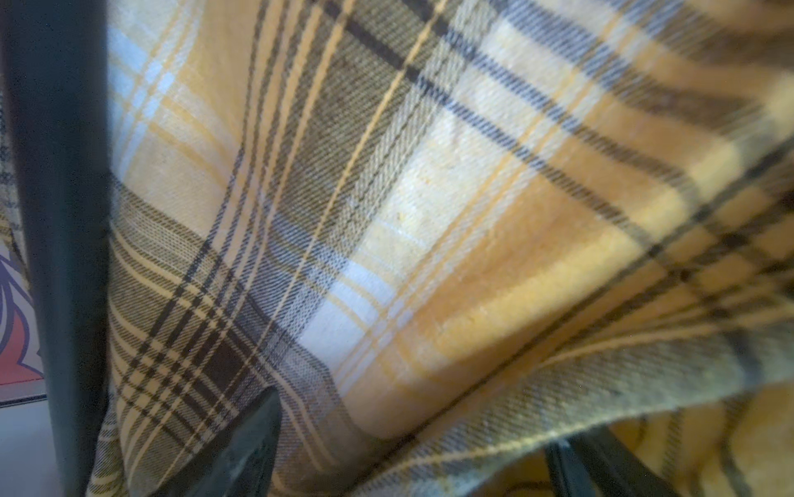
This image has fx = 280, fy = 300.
Query: Could you tell me the side and height adjustment to line the gripper up with the yellow shirt at [429, 215] in meters?
Result: You'd go 0.009 meters right and 0.059 meters up.
Query: How far ahead along the tool axis is the yellow shirt at [429, 215] from the TCP in meters?
Result: Around 0.013 meters forward.
